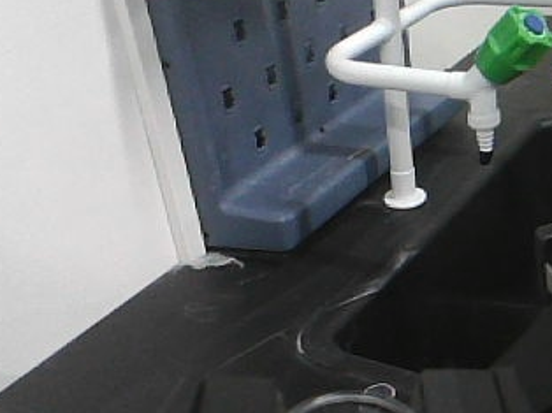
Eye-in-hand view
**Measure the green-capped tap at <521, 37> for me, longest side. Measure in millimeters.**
59 mm.

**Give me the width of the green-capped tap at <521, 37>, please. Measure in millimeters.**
41 mm.

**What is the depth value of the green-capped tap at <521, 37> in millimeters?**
610 mm.

